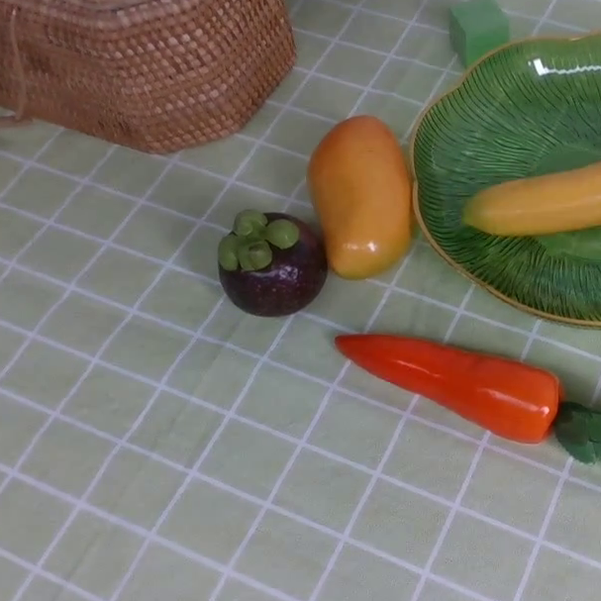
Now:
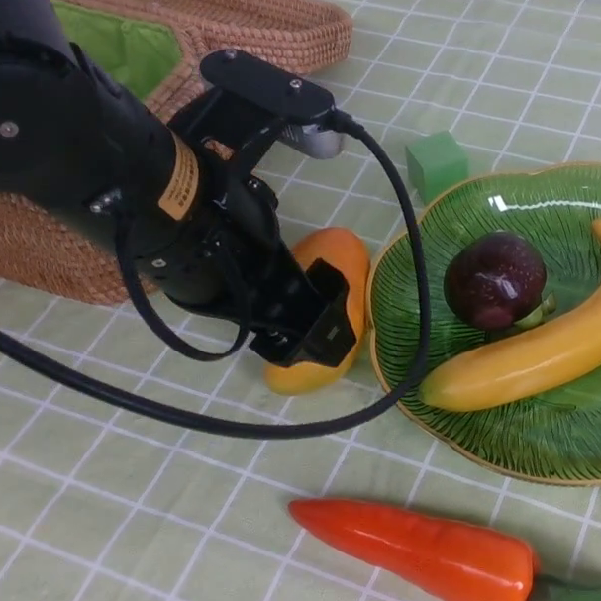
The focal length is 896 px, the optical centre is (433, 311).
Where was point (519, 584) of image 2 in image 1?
[545, 409]
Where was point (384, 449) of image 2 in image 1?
[423, 294]
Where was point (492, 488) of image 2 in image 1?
[523, 331]
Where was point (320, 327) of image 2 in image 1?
moved
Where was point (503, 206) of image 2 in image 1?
[542, 70]
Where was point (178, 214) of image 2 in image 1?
moved
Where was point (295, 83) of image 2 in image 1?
moved
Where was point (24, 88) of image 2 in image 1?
moved
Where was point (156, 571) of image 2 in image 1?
[216, 391]
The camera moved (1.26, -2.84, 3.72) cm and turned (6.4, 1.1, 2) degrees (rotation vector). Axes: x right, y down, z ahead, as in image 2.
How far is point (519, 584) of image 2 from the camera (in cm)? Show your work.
In image 1: (545, 409)
Lens distortion: small
Without the rotation = (545, 409) rotated by (-6.4, -1.1, -2) degrees = (535, 508)
Parallax in y = 508 - 584 = -76 px
Pixels from centre = 508 - 311 = 197 px
Depth = (focal length * move down - pixels from centre * move ahead) / parallax = (896 * (-2.84) - 197 * 3.72) / (-76) = (-2544.64 - 732.84) / (-76) = -3277.48 / (-76) = 43.1 cm
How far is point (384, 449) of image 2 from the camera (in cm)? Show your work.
In image 1: (423, 294)
Lens distortion: small
Without the rotation = (423, 294) rotated by (-6.4, -1.1, -2) degrees = (407, 395)
Parallax in y = 395 - 449 = -54 px
Pixels from centre = 395 - 311 = 84 px
Depth = (focal length * move down - pixels from centre * move ahead) / parallax = (896 * (-2.84) - 84 * 3.72) / (-54) = (-2544.64 - 312.48) / (-54) = -2857.12 / (-54) = 52.9 cm
